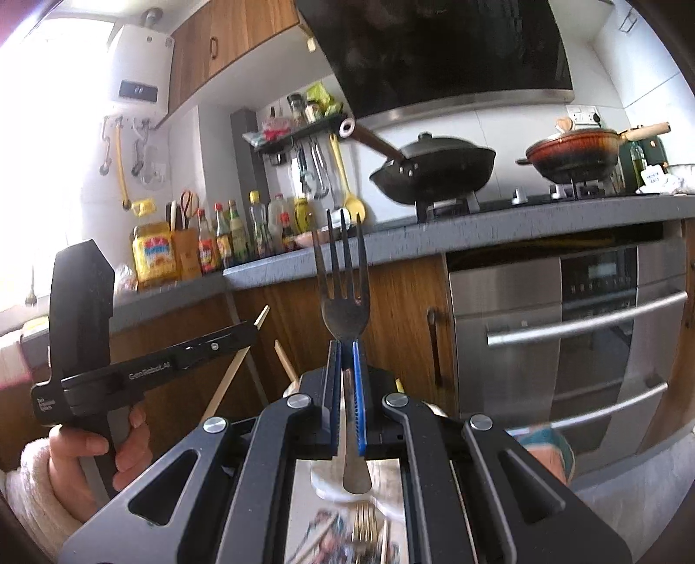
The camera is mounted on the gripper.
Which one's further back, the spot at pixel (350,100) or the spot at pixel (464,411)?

spot at pixel (350,100)

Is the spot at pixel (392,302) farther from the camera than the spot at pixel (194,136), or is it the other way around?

spot at pixel (194,136)

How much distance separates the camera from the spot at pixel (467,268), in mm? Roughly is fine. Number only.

395

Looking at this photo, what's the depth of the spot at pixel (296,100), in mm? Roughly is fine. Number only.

862

